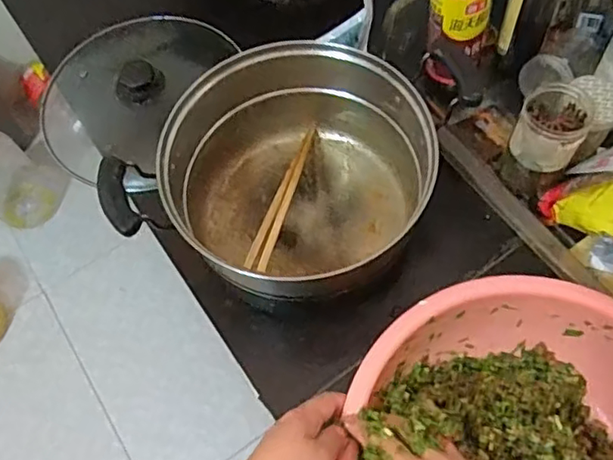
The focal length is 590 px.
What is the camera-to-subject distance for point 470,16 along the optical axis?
0.599 meters

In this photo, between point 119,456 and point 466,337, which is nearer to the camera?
point 466,337

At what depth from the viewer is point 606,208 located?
1.850 feet

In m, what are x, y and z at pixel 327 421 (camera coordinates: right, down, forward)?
(0.016, 0.148, 0.458)

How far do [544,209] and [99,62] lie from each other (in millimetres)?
565

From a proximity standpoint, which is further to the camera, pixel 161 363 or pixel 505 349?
pixel 161 363

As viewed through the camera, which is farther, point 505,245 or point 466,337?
point 505,245

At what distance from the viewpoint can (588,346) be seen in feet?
1.774

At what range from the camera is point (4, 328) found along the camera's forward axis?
1.425 metres

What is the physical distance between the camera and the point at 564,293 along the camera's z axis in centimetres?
50.2

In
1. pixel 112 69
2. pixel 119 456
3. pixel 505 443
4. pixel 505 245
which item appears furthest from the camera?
pixel 119 456

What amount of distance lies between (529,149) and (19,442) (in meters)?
1.291

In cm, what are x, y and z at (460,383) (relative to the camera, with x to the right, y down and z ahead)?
(13.7, 13.7, 52.9)

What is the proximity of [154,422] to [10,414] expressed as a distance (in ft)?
1.113

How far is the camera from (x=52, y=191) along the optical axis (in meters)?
1.545

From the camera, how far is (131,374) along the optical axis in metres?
1.371

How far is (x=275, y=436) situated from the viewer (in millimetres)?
419

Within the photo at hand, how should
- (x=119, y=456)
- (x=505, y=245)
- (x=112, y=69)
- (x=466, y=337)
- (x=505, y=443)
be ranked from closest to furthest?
(x=505, y=443) < (x=466, y=337) < (x=505, y=245) < (x=112, y=69) < (x=119, y=456)

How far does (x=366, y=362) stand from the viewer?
1.610 feet

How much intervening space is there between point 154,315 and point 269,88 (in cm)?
94.5

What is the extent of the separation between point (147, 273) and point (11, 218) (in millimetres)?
357

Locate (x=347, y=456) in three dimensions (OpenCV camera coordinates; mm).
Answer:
(31, 172, 451)

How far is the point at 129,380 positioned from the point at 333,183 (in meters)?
0.915
